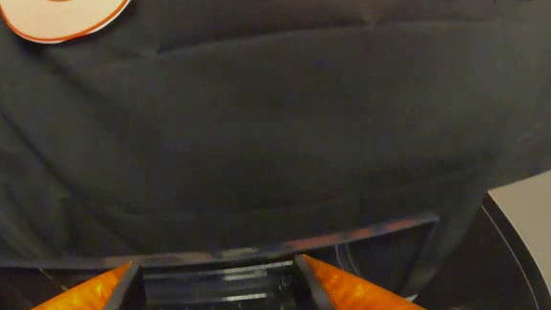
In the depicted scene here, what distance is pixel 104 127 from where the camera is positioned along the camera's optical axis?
0.454 m

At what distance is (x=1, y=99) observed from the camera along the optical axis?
390 millimetres

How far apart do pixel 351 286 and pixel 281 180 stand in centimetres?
43.1

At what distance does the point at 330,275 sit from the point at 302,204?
46.0 cm

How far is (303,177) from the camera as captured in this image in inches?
21.83

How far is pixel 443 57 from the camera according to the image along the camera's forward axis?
45.5 cm

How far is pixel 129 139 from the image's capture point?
475 millimetres

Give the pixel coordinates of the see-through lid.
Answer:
[217,298]

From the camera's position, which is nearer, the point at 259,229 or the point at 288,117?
the point at 288,117

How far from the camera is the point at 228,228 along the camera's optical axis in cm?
60.7

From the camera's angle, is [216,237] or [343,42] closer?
[343,42]

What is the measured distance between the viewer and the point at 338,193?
586 mm

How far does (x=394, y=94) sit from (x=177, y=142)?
37.3 cm

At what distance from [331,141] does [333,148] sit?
16 mm

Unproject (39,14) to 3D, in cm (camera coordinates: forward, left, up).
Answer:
(32.0, 34.9, 24.5)

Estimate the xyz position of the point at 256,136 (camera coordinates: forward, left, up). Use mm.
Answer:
(498, 30, 34)

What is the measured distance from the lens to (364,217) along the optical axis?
63.3 centimetres

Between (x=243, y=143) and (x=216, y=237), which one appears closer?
(x=243, y=143)
